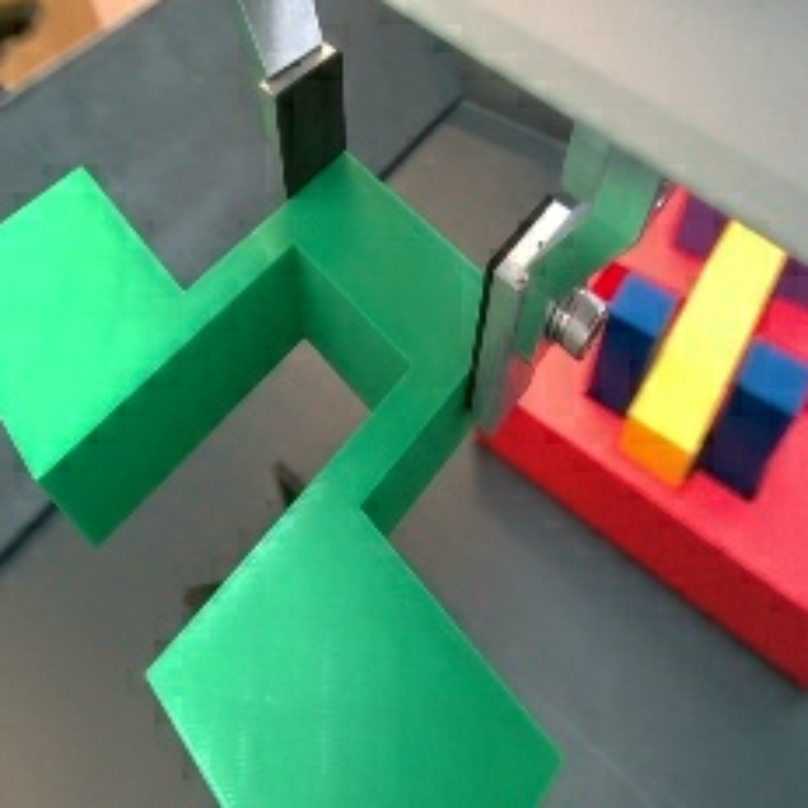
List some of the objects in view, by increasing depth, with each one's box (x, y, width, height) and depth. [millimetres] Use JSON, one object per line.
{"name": "yellow block", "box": [619, 224, 168, 262], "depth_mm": 309}
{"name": "blue block", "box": [588, 273, 91, 143], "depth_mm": 309}
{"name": "purple block", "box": [675, 196, 53, 63], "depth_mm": 389}
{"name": "red block", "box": [591, 262, 39, 39], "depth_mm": 415}

